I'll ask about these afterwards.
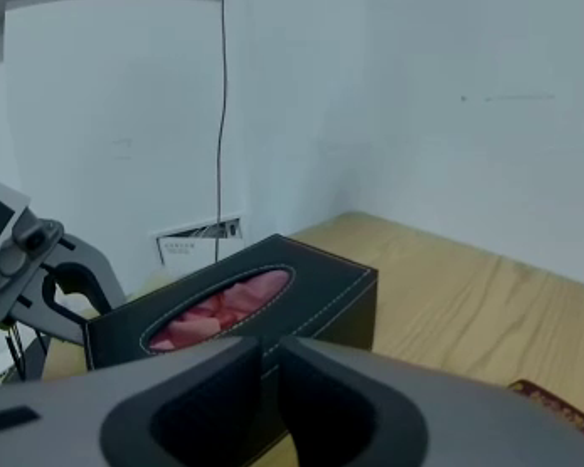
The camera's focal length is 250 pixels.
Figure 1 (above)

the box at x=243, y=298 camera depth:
7.3 in
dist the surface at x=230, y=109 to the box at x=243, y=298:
29.1 in
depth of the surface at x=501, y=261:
12.9 in
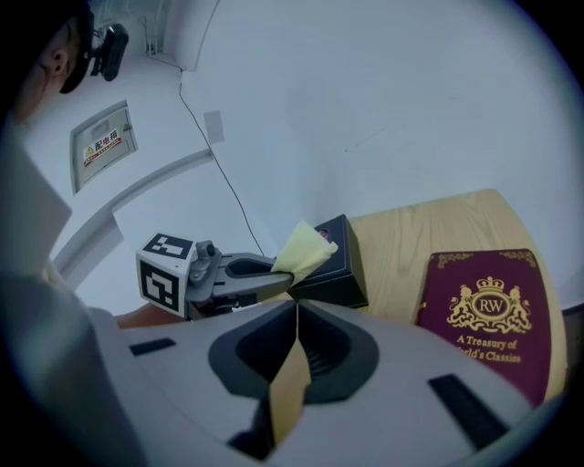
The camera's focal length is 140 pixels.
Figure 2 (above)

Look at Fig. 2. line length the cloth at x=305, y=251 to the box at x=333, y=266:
2.4 in
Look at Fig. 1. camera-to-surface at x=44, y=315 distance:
6.0 in
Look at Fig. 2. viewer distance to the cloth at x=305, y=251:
6.9 in
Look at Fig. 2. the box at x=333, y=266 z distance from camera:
8.1 in
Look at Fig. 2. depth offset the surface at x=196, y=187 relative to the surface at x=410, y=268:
17.9 in
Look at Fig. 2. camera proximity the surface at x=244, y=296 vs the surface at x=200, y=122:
the surface at x=244, y=296
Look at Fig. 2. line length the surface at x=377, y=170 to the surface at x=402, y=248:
9.6 in
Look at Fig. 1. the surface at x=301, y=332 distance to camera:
6.1 in
